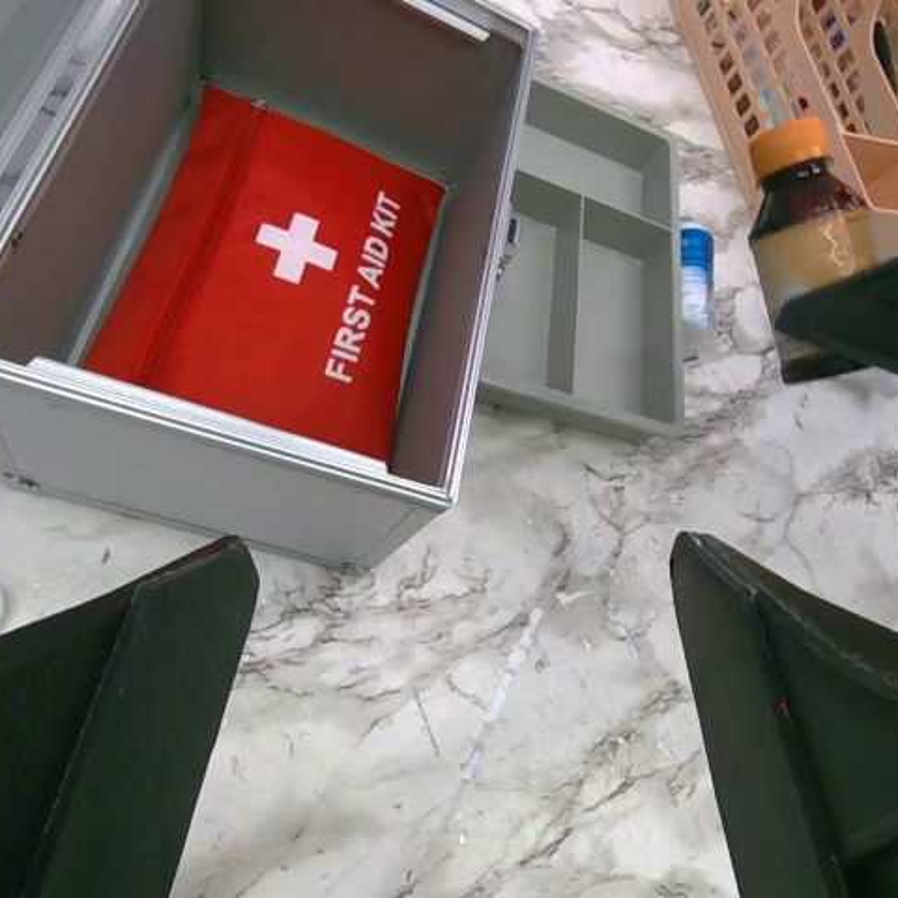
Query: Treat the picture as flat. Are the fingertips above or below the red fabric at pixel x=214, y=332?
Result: below
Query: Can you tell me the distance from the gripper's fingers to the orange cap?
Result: 8.7 inches
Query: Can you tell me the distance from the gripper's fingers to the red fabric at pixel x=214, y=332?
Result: 8.6 inches
